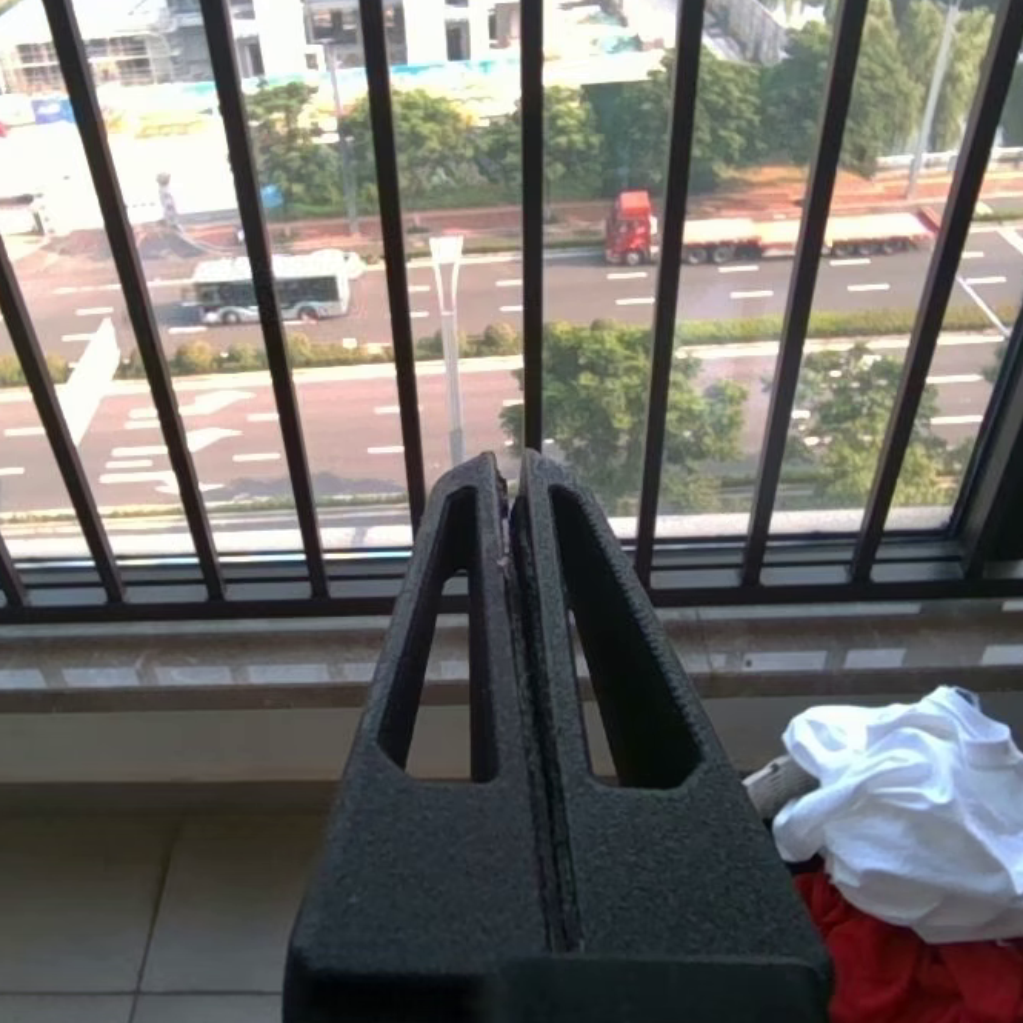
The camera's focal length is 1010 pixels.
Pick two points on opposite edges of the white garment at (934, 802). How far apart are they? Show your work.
True size ≈ 22.4 cm
Opposite edges: (926, 695), (946, 942)
Size in the image = √((946 - 926)² + (942 - 695)²) = 248 px
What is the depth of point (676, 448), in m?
1.086
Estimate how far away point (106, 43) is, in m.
0.813
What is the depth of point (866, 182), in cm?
87.8
